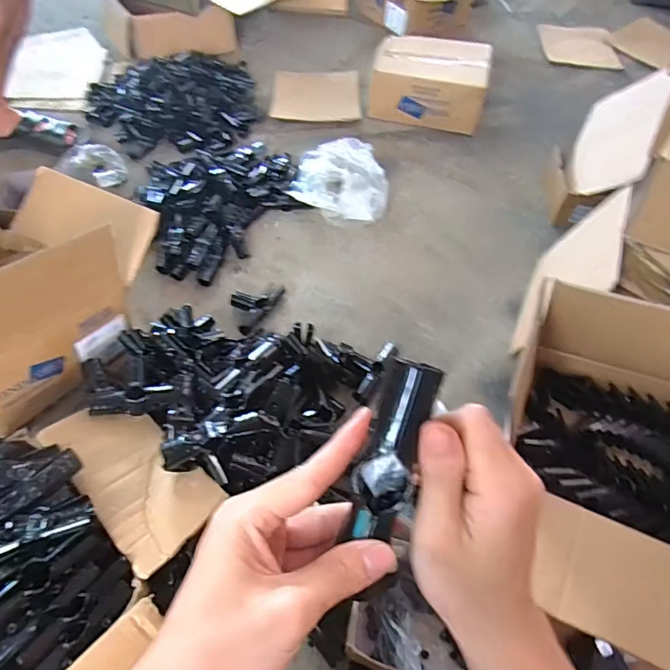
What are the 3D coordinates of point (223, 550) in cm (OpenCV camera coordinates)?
(-5.4, 10.4, 23.9)

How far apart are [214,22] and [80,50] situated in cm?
46.7

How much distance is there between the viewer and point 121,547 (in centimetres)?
61.0

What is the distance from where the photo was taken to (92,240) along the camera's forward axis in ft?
2.488

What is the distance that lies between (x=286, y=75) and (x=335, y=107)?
0.908 feet

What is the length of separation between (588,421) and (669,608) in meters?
0.272

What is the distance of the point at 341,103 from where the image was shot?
153.5cm

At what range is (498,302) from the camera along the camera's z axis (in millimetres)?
1068

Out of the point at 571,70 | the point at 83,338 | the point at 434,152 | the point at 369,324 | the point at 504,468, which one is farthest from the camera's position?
the point at 571,70

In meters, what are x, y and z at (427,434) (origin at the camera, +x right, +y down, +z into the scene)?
(0.047, 0.051, 0.252)

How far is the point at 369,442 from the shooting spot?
0.267 metres

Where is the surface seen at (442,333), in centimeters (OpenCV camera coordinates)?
(22.4, -0.2, 102.9)

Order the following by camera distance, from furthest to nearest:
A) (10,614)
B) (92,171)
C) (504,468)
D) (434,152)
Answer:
(434,152) → (92,171) → (10,614) → (504,468)

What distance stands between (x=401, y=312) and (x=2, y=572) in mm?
789

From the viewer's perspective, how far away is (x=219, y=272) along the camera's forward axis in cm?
108.4

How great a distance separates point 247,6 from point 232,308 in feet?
4.045

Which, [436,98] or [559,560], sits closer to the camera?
[559,560]

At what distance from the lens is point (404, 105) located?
4.861ft

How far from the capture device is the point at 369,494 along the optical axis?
261mm

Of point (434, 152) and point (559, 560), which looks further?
point (434, 152)

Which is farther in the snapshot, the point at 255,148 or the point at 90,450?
the point at 255,148

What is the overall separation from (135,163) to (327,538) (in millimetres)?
1264

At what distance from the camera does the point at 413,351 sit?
1.008 metres
